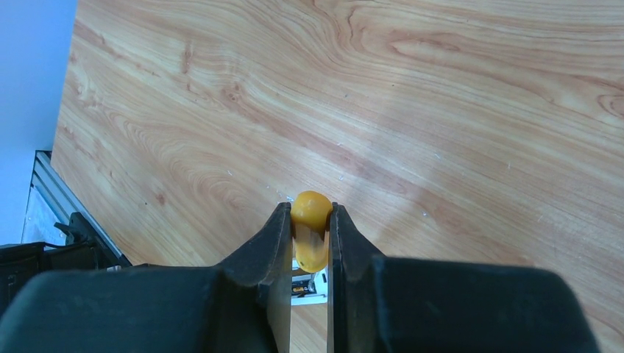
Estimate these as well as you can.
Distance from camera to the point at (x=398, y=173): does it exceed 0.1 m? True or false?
True.
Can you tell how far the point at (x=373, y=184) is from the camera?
The depth is 0.237 m.
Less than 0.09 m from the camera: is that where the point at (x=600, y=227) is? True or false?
False.
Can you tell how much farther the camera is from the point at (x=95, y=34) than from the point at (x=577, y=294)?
by 0.307 m
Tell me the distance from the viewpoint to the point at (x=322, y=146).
It's about 0.260 m away.
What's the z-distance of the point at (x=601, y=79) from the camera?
Approximately 0.166 m.
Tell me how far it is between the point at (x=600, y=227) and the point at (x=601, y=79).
Best guess: 0.079 m.
